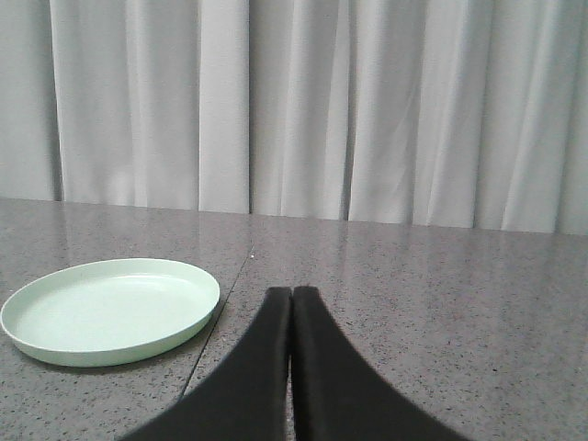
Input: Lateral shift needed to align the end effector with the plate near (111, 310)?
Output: Approximately 0.167 meters left.
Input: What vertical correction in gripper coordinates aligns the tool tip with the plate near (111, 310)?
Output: Go 0.178 meters down.
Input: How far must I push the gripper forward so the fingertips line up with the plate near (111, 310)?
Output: Approximately 0.270 meters.
